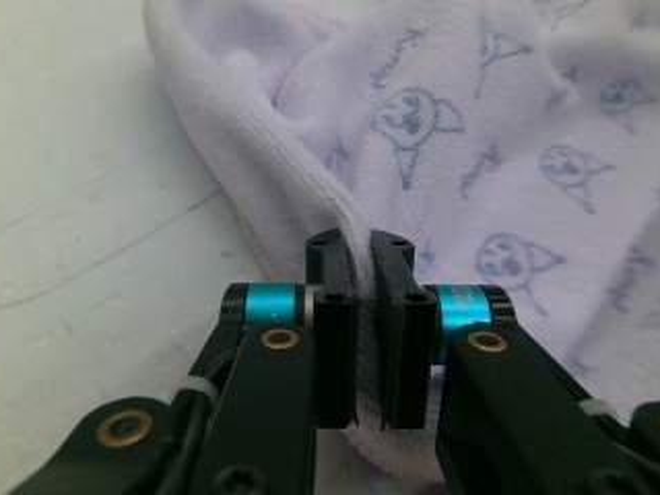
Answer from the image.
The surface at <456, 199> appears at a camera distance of 132 millimeters.
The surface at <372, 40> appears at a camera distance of 159 millimeters.
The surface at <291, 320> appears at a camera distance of 81 millimeters.
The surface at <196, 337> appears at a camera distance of 113 millimeters.
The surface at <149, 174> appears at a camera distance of 135 millimeters.
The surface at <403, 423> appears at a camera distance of 81 millimeters.
